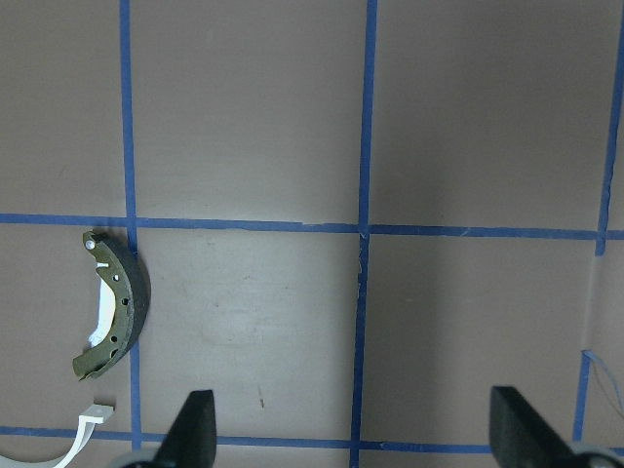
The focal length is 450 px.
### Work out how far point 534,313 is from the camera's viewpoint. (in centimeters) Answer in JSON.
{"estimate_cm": 46.8}

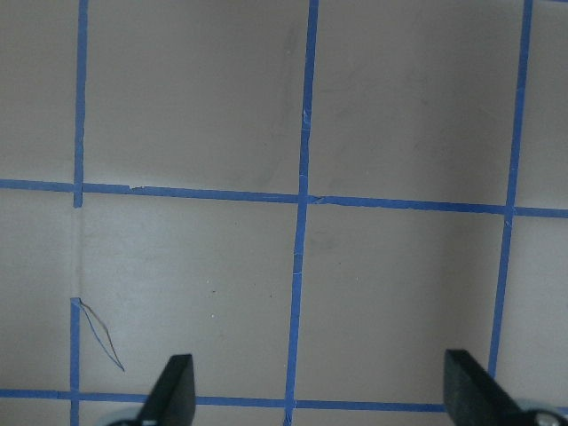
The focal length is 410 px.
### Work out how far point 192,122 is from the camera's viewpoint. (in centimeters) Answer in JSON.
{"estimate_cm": 44.4}

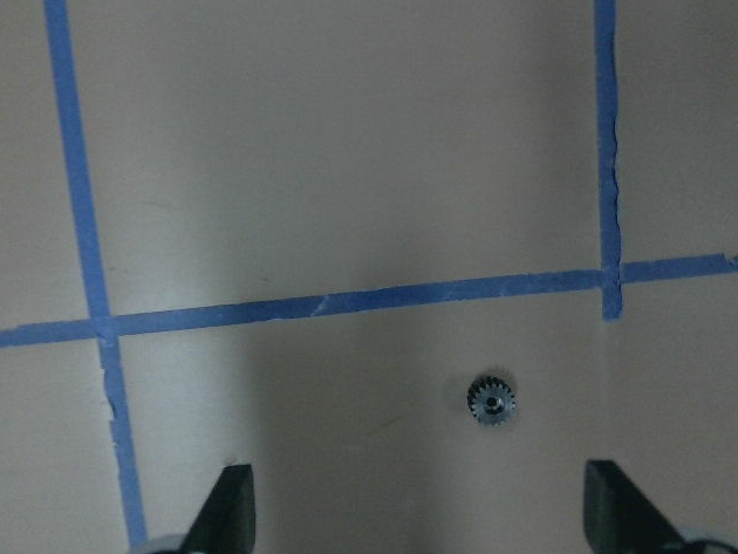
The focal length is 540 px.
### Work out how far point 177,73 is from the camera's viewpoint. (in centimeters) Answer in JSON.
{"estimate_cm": 23.6}

